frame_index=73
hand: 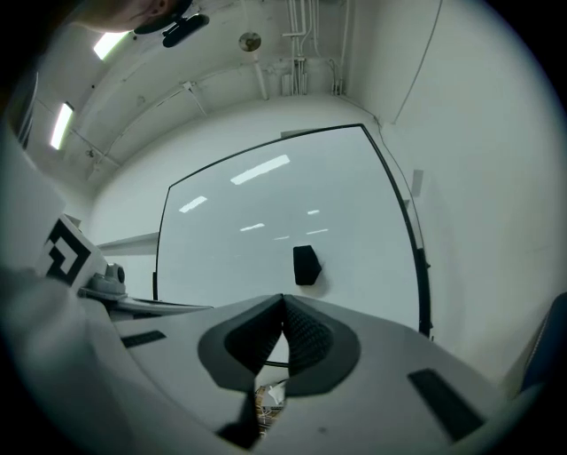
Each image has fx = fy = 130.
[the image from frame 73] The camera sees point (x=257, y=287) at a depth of 0.40 m.
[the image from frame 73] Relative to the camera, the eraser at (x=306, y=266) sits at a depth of 0.35 m.
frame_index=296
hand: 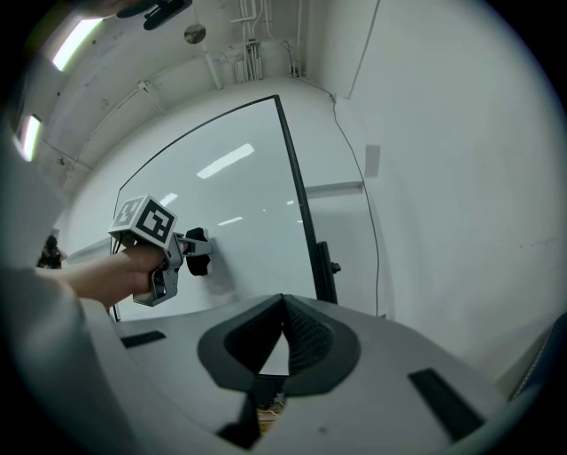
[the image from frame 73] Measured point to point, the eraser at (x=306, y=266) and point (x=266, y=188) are 0.31 m apart.
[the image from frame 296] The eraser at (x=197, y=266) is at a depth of 0.27 m.
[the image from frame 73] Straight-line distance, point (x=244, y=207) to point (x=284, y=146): 0.31 m.
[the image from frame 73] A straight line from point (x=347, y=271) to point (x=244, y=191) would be 0.47 m long.
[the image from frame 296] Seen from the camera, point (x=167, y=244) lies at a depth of 0.17 m.
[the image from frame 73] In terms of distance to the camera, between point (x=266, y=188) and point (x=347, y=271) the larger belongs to point (x=266, y=188).
